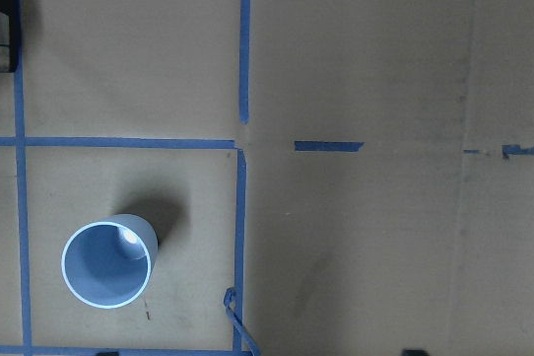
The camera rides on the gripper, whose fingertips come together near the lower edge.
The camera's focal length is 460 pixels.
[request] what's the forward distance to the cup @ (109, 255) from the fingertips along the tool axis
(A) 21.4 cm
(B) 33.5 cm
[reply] (B)
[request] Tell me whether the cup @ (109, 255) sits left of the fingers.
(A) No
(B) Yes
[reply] (B)
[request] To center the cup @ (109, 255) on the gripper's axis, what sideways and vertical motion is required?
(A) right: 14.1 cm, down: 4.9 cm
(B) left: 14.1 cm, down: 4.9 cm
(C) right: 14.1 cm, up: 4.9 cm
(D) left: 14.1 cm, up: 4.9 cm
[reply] (B)
